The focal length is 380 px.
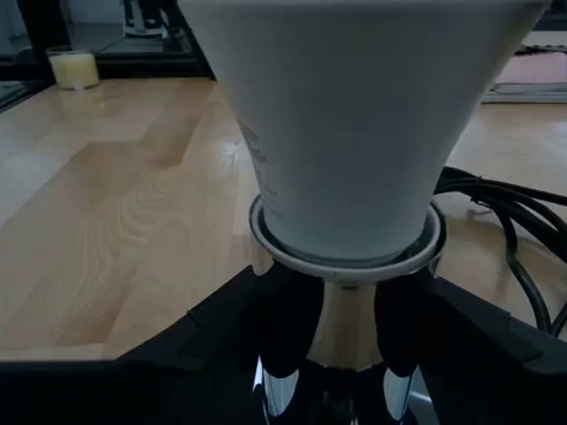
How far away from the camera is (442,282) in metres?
0.084

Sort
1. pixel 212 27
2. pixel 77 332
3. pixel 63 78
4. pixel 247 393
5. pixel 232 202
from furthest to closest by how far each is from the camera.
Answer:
pixel 63 78 > pixel 232 202 > pixel 77 332 > pixel 247 393 > pixel 212 27

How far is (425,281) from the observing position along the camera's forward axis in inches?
3.22

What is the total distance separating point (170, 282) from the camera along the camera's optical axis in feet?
0.596

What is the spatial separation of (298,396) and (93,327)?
10.8 cm

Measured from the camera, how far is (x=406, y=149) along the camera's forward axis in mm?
58

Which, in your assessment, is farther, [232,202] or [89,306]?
[232,202]

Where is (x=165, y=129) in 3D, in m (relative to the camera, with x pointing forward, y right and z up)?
(0.366, -0.113, 0.080)

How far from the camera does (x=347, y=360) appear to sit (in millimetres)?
86

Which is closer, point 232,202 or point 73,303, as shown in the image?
point 73,303

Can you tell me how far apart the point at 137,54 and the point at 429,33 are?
0.596 m

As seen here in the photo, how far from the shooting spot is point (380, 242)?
74 millimetres

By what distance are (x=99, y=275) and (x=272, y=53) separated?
171 millimetres

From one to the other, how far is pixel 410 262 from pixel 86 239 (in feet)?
0.633

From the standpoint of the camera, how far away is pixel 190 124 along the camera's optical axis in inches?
14.76

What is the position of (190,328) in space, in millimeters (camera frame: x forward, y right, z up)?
(66, -16, -20)

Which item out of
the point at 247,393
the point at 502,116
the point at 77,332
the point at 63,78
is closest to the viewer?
the point at 247,393

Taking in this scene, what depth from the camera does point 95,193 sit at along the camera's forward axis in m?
0.261

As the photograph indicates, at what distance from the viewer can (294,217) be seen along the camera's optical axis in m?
0.073

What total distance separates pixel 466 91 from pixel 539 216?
18.7cm

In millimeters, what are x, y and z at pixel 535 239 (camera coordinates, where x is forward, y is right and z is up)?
(201, 137, -14)
